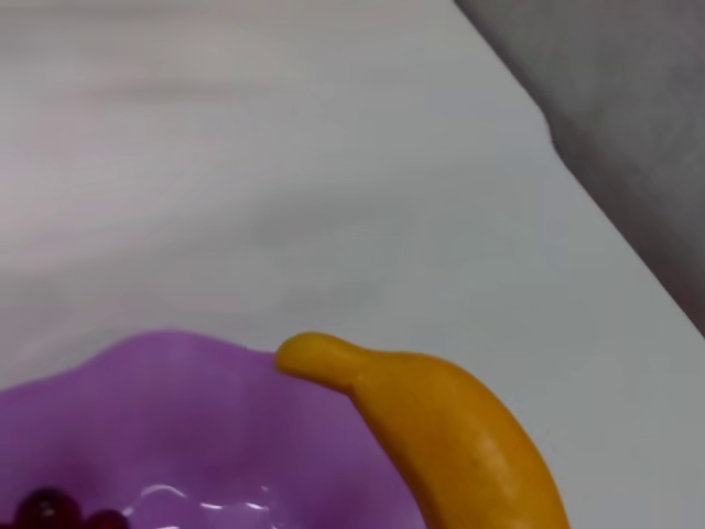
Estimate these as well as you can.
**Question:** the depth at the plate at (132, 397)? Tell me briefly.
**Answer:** The estimated depth of the plate at (132, 397) from the camera is 25.7 cm.

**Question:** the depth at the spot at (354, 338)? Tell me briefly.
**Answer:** The estimated depth of the spot at (354, 338) from the camera is 35.4 cm.

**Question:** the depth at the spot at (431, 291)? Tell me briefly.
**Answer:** The estimated depth of the spot at (431, 291) from the camera is 39.4 cm.

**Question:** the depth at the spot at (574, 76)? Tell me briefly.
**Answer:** The estimated depth of the spot at (574, 76) from the camera is 57.0 cm.

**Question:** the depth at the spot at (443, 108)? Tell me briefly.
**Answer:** The estimated depth of the spot at (443, 108) from the camera is 50.4 cm.

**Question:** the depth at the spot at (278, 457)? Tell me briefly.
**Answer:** The estimated depth of the spot at (278, 457) from the camera is 28.3 cm.

